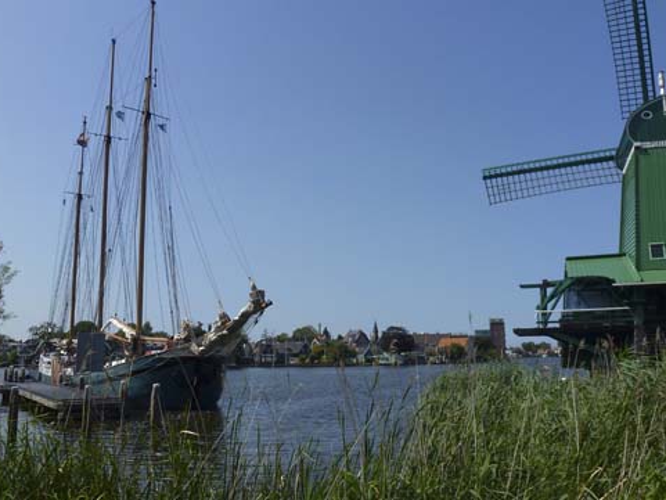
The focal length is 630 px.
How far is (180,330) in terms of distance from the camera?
30.5 m

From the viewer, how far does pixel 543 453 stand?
5.41 m

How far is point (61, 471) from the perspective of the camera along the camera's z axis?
457 cm

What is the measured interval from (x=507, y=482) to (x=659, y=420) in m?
2.42

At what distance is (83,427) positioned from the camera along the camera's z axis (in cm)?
500

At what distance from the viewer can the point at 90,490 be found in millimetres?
4451

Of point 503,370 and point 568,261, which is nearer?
point 503,370

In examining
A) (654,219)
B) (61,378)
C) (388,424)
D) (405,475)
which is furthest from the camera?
(61,378)

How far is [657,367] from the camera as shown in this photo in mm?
7464

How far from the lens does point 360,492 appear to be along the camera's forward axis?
4281mm

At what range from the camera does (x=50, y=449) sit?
15.6 feet

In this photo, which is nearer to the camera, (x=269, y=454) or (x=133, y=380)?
(x=269, y=454)

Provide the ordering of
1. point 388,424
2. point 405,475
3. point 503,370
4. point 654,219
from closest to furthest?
point 405,475 < point 388,424 < point 503,370 < point 654,219

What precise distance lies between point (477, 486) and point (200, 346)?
24315 mm

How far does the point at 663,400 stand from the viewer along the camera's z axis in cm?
633

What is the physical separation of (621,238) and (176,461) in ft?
98.6

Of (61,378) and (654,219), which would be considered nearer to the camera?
(654,219)

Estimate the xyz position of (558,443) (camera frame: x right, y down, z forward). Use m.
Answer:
(2.07, 1.78, 5.73)

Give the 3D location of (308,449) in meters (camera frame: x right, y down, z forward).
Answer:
(-0.19, 1.55, 4.91)

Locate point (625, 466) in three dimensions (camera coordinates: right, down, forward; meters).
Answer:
(2.14, 1.58, 4.55)

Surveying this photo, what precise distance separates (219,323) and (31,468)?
2361 centimetres

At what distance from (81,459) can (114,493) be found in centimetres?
40

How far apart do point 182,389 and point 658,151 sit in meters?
23.4
